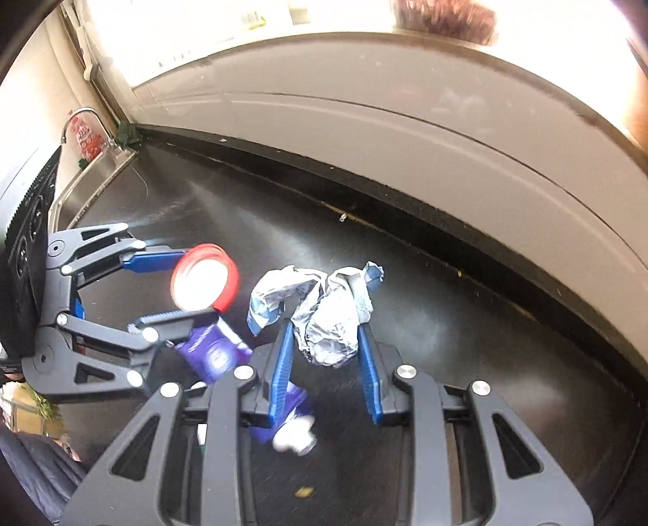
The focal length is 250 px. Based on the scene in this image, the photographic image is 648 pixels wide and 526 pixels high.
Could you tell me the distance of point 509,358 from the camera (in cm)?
15.5

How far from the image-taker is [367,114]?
0.16 metres

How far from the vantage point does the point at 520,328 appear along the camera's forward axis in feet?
0.54

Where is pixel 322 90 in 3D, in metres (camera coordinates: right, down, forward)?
(-0.002, -0.138, 0.159)

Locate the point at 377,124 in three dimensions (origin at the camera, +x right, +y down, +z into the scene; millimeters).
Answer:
(38, -105, 159)

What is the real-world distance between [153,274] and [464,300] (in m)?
0.34

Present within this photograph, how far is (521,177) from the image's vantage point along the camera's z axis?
0.369ft

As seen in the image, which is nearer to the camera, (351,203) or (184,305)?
(184,305)

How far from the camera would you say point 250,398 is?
68 millimetres

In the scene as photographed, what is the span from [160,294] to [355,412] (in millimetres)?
235

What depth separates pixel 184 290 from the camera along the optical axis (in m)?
0.15

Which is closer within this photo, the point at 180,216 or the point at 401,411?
the point at 401,411

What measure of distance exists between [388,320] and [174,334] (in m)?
0.15

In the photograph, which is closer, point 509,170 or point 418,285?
point 509,170

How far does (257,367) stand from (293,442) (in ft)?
0.30

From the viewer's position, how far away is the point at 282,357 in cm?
8.7

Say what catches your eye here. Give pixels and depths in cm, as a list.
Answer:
- crumpled foil wrapper (324,319): 10.9 cm

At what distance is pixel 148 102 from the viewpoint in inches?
14.36
